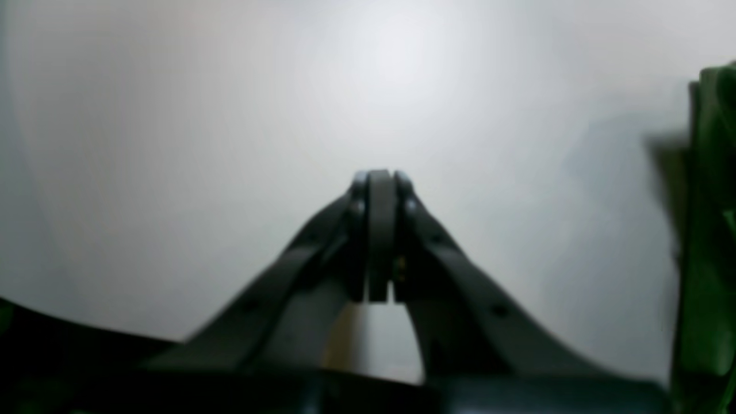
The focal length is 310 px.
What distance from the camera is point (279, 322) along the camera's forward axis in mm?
58

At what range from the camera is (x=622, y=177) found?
15.9 centimetres

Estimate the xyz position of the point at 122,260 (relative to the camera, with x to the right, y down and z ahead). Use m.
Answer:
(-0.105, 0.021, 0.129)

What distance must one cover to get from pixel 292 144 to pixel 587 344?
0.17 metres

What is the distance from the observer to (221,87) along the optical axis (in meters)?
0.14

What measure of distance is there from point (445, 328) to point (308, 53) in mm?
132

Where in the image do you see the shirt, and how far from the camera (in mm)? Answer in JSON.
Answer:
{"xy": [709, 231], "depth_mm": 150}

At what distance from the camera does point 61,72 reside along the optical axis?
0.426 ft

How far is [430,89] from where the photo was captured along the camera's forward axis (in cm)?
15.0

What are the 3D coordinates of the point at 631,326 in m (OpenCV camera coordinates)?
(0.128, 0.058, 0.153)

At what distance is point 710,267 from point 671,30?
13.0cm

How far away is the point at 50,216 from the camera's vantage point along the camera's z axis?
0.12 meters

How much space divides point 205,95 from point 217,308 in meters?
0.09

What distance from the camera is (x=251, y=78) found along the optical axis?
0.14m

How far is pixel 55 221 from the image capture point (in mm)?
126
